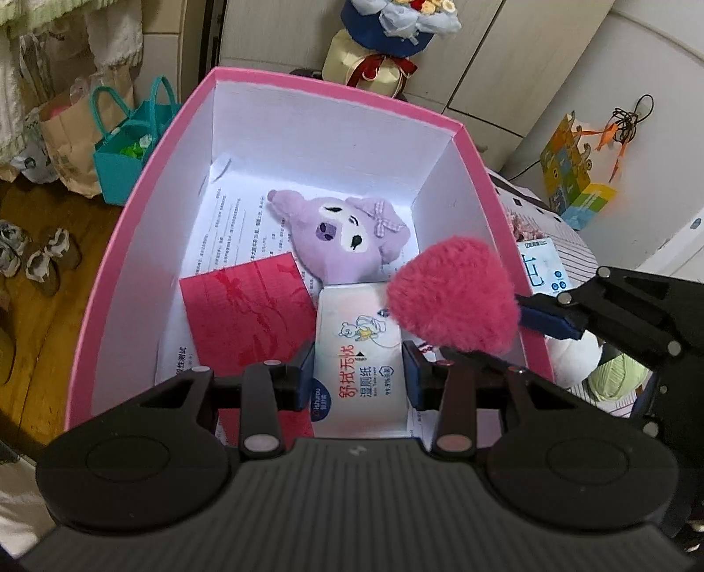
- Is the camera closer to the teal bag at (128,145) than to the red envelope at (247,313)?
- No.
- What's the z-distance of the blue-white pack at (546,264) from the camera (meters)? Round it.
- Roughly 0.29 meters.
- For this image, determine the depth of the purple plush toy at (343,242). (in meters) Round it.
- Roughly 0.23 meters.
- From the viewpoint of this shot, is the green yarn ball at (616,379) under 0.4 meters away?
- Yes.
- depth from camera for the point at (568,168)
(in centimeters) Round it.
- Roughly 70 centimeters.
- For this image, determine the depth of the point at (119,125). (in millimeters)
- Roughly 706 millimeters.
